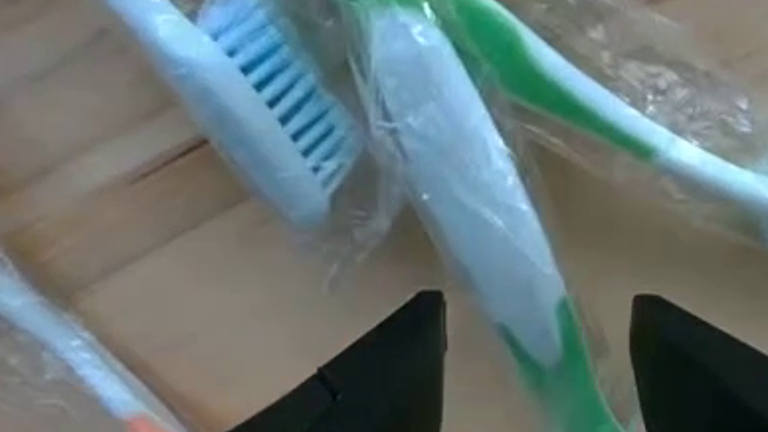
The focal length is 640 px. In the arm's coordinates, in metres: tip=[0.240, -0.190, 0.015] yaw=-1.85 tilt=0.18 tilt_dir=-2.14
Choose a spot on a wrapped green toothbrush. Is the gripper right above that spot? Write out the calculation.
Wrapped green toothbrush: at (491, 250)
Where the gripper would land: (534, 325)
Gap right in the image: about -0.009 m
Gap up in the image: about 0.020 m
Image right, in the arm's axes = (cos(yaw), sin(yaw)) = (cos(-1.85), sin(-1.85)) = (-0.276, -0.961)
Image up, in the arm's axes = (-sin(yaw), cos(yaw)) = (0.961, -0.276)
Move = gap right * image right + gap up * image up = -0.009 * (-0.276, -0.961) + 0.020 * (0.961, -0.276) = (0.022, 0.003) m
New position = tip + move = (0.240, -0.190) + (0.022, 0.003) = (0.262, -0.187) m
Length of the move = sqrt(0.022^2 + 0.003^2) = 0.022 m
Lined up (within 0.02 m)? 0.022 >= 0.02, so no
